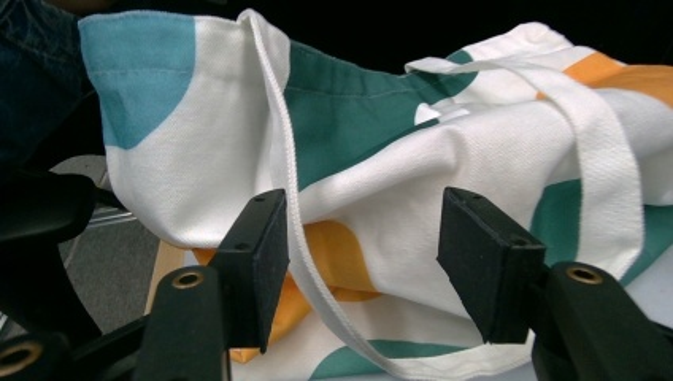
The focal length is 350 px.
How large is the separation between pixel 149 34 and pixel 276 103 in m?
0.072

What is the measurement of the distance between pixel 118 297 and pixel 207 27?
3.732 feet

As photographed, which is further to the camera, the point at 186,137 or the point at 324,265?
the point at 324,265

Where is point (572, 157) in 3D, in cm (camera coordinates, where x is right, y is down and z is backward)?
(10.9, -1.5, -15.8)

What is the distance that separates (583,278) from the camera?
6.6 centimetres

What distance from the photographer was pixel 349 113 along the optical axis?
0.229 meters

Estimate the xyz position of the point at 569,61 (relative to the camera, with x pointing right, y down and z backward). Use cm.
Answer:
(18.4, -10.2, -27.1)

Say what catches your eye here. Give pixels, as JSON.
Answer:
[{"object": "white strap", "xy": [289, 208]}]

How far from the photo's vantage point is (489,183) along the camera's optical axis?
0.151 metres

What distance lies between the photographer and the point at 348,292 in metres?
0.215

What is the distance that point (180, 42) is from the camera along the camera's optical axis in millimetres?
137

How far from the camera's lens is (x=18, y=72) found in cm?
28.3

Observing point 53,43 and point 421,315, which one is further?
point 53,43

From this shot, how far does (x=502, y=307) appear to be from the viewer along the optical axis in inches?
2.90

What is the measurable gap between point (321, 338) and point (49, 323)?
359 millimetres

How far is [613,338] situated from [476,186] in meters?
0.105

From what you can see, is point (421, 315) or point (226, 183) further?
point (421, 315)

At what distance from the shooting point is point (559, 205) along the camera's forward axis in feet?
0.591
